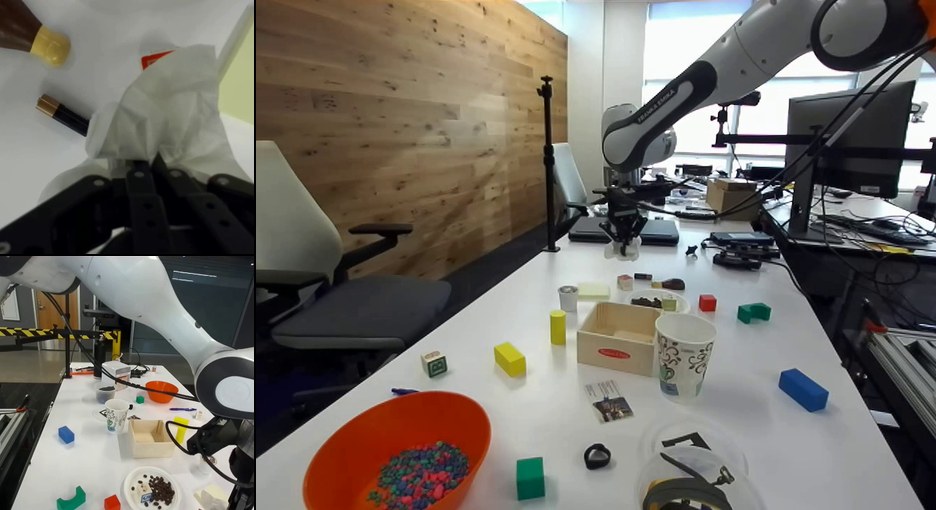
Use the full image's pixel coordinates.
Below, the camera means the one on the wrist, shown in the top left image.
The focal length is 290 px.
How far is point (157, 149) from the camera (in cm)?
14.9
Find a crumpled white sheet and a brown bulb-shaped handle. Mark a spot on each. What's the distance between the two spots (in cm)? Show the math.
Crumpled white sheet: pixel (175, 114), depth ≈ 14.9 cm
Brown bulb-shaped handle: pixel (3, 16), depth ≈ 20.6 cm
Offset across the image ≈ 12.7 cm
Depth offset = 20.6 - 14.9 = 5.7 cm
Distance = √(offset across the image² + depth offset²) = √(12.7² + 5.7²) = 13.9 cm
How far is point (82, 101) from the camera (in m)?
0.240
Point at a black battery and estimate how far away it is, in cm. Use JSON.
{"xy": [68, 116], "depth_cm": 23.3}
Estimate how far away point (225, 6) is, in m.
0.207
